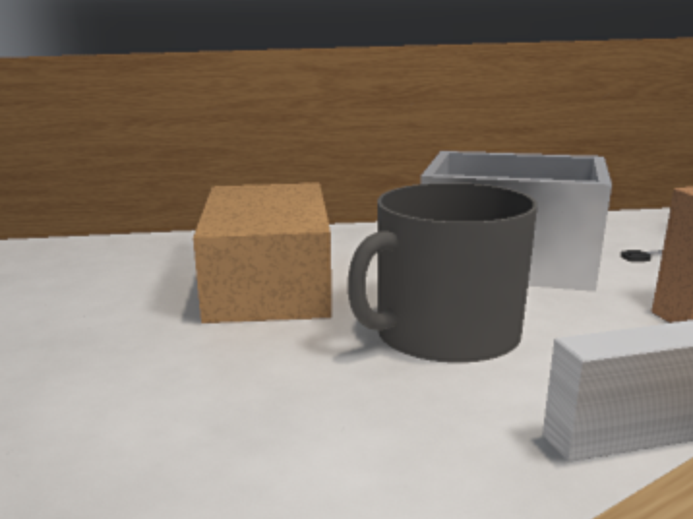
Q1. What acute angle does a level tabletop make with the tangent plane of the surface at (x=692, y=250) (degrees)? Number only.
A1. 90

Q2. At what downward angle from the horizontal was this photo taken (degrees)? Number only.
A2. 19

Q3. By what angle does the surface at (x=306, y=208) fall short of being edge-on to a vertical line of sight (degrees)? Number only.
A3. 90

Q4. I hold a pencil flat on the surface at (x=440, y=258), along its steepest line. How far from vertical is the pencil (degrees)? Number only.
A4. 1

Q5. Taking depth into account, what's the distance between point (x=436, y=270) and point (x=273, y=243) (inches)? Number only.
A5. 4.2

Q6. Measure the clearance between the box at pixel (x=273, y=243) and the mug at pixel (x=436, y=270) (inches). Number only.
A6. 1.1

